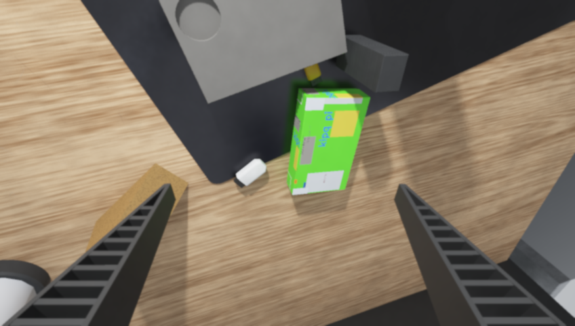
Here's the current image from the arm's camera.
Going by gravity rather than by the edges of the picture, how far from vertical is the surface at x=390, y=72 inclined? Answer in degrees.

90 degrees

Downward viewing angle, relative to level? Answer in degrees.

52 degrees

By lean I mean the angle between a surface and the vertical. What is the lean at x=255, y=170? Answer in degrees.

88 degrees

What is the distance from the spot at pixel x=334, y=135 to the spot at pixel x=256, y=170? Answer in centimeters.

11.9 centimeters

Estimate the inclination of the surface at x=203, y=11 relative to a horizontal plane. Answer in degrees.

0 degrees

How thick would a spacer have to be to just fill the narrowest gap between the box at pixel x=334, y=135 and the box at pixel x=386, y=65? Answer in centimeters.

2.9 centimeters

